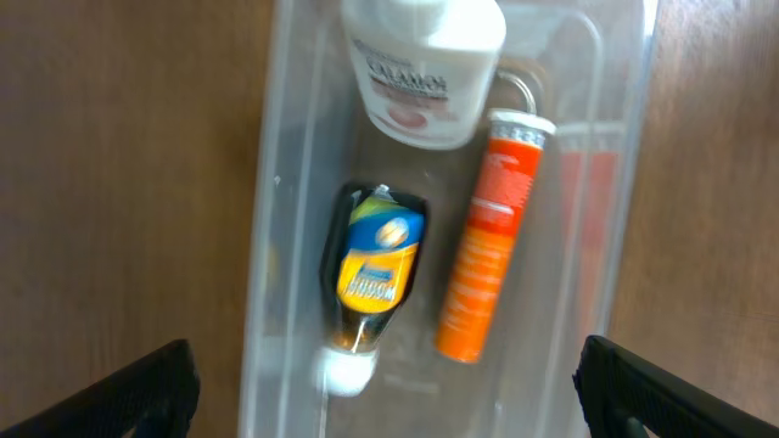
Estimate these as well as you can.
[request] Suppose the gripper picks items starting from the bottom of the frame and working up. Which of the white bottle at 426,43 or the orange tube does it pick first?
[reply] The orange tube.
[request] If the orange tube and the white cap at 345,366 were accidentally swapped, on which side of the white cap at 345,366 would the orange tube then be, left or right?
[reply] Left.
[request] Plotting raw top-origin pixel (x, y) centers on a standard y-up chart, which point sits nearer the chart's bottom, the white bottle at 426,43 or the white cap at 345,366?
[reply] The white bottle.
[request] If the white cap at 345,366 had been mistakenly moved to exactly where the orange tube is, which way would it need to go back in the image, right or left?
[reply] Left.
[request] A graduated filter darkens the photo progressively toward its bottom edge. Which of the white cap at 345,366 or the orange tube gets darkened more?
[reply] The white cap.
